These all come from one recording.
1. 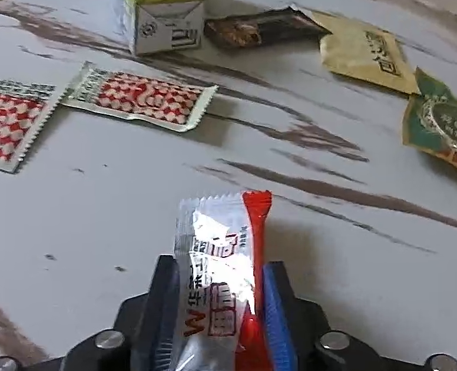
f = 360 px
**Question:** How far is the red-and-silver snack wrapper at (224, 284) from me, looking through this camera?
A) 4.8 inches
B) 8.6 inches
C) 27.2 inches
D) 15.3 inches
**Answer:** A

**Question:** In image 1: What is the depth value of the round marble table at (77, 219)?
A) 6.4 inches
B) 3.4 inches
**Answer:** A

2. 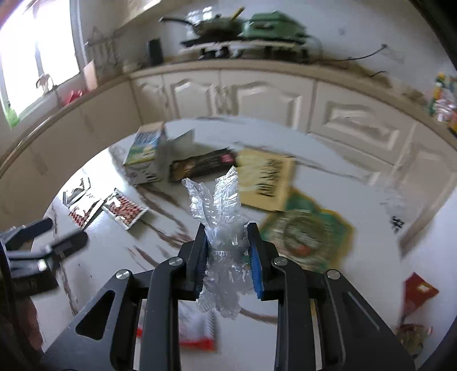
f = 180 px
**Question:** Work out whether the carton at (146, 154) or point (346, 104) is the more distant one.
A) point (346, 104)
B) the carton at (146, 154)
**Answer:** A

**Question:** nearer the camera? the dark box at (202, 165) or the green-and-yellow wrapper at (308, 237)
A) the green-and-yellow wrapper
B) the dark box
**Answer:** A

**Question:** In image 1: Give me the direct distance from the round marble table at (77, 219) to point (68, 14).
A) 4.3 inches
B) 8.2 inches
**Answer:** B

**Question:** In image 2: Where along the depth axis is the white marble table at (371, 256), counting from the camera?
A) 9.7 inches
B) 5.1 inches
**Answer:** B

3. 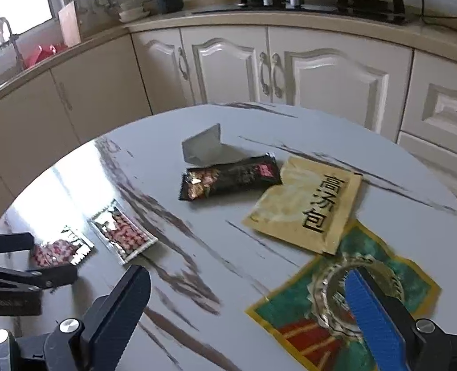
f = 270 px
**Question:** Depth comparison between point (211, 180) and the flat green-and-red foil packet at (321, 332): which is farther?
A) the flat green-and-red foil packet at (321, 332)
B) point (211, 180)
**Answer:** B

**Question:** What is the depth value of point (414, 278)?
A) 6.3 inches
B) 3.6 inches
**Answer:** A

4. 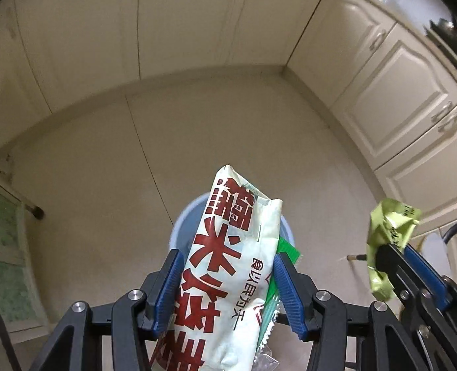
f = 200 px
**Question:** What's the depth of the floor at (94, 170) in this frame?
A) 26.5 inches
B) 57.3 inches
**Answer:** A

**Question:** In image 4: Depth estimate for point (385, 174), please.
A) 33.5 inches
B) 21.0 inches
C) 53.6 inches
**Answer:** A

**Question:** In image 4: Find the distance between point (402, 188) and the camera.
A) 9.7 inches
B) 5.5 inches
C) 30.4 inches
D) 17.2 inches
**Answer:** C

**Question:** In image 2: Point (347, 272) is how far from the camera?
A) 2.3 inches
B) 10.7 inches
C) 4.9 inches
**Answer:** C

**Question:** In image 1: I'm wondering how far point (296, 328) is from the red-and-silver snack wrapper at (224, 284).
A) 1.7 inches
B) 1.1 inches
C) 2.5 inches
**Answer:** A

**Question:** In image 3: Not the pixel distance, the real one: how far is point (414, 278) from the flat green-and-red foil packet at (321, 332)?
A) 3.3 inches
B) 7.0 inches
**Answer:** A

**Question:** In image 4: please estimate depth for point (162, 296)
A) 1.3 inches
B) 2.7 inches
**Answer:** B

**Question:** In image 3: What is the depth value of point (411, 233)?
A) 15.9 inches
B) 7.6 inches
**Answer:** B

